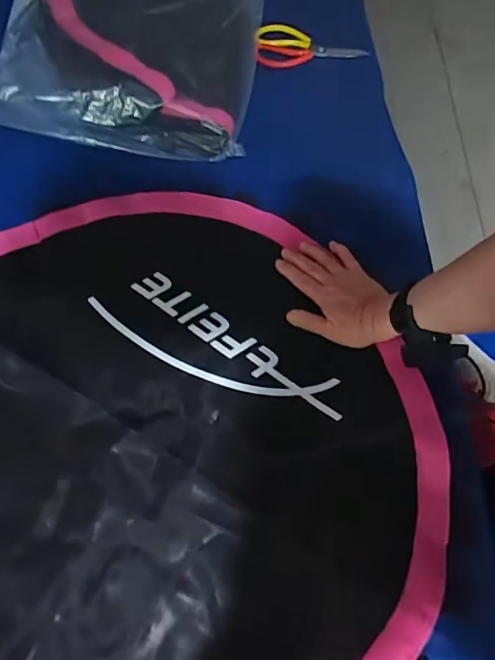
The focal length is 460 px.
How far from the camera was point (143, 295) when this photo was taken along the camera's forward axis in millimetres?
628

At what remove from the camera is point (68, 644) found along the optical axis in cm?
48.2

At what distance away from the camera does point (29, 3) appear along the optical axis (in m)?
0.64

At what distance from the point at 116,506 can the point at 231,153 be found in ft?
1.71

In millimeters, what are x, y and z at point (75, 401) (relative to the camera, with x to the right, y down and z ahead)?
(-214, 88, 563)

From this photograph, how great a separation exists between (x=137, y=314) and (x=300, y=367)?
0.23 meters

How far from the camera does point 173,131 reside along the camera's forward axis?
0.67m

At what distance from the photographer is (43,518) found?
52.0 centimetres

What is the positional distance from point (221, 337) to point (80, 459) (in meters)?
0.23

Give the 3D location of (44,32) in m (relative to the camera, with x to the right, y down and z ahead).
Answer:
(-0.300, -0.440, 0.646)

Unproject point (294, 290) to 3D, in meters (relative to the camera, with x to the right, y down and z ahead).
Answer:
(0.067, -0.056, 0.649)

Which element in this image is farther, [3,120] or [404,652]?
[3,120]

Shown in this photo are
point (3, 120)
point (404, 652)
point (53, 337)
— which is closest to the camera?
point (404, 652)

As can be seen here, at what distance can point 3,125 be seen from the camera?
65.4 centimetres

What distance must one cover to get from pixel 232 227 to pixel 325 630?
1.686 ft

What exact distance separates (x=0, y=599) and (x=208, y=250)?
1.603 ft

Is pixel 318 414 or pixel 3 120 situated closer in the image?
pixel 318 414

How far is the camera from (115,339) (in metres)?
0.60

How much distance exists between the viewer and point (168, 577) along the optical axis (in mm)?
518

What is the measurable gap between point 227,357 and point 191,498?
0.18m

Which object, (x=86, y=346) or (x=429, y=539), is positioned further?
(x=86, y=346)

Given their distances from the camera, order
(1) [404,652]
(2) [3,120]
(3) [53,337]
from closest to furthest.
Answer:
1. (1) [404,652]
2. (3) [53,337]
3. (2) [3,120]

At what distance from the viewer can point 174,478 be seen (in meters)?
0.54
